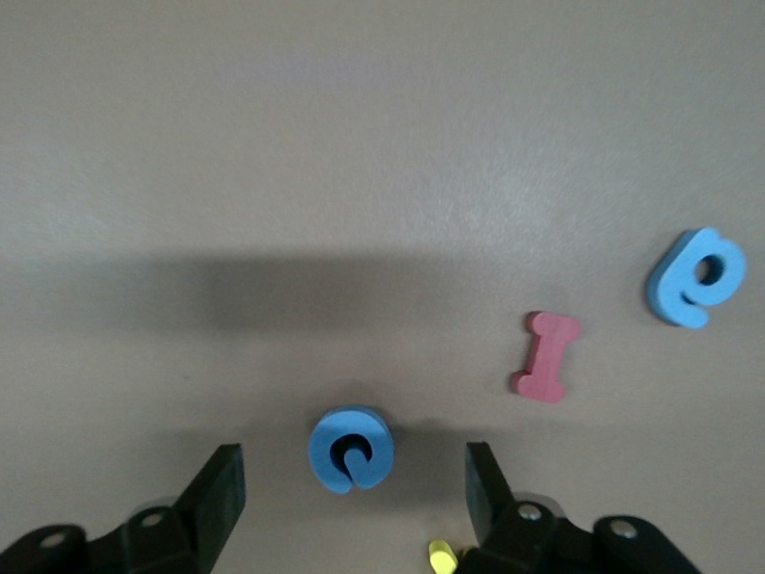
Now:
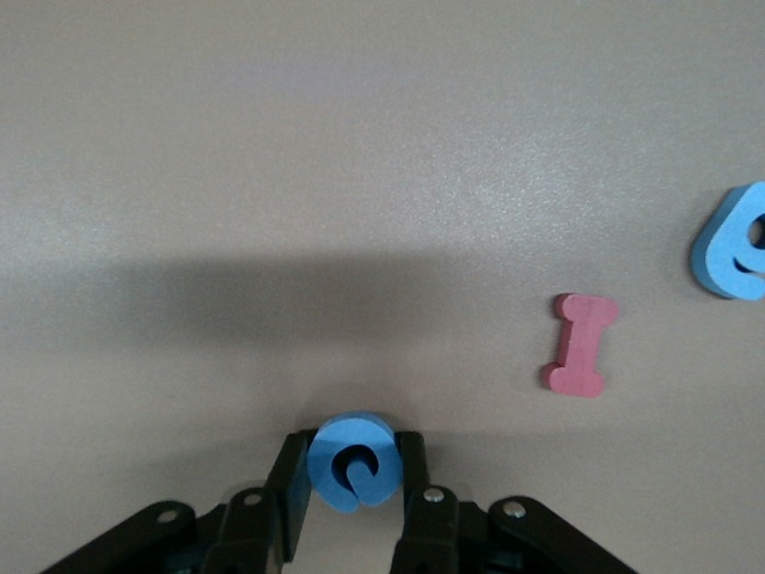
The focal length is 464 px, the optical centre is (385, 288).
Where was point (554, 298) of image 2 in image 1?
[526, 314]
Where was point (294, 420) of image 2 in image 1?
[293, 406]
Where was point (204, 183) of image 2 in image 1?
[229, 193]
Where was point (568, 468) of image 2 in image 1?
[529, 463]
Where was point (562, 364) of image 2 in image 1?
[529, 372]
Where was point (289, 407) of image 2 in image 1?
[290, 393]
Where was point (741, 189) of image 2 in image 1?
[692, 232]
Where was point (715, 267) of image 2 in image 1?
[665, 298]
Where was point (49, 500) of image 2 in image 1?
[71, 462]
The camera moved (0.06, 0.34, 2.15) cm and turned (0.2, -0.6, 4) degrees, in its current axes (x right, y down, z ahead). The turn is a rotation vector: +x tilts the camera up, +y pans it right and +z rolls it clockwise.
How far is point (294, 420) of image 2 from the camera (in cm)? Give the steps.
In image 1: (293, 406)
Lens distortion: small
Corrected for the turn = (293, 406) rotated by (-0.2, 0.6, -4) degrees = (306, 413)
Parallax in x = 306 - 294 = 12 px
Pixels from centre = 306 - 385 = -79 px
Depth = (focal length * move right - pixels from centre * move ahead) / parallax = (464 * 0.06 - (-79) * 2.15) / 12 = (27.84 - (-169.85)) / 12 = 197.69 / 12 = 16.5 cm
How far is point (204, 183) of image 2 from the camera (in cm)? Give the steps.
In image 1: (229, 193)
Lens distortion: small
Corrected for the turn = (229, 193) rotated by (-0.2, 0.6, -4) degrees = (228, 206)
Parallax in x = 228 - 204 = 24 px
Pixels from centre = 228 - 385 = -157 px
Depth = (focal length * move right - pixels from centre * move ahead) / parallax = (464 * 0.06 - (-157) * 2.15) / 24 = (27.84 - (-337.55)) / 24 = 365.39 / 24 = 15.2 cm
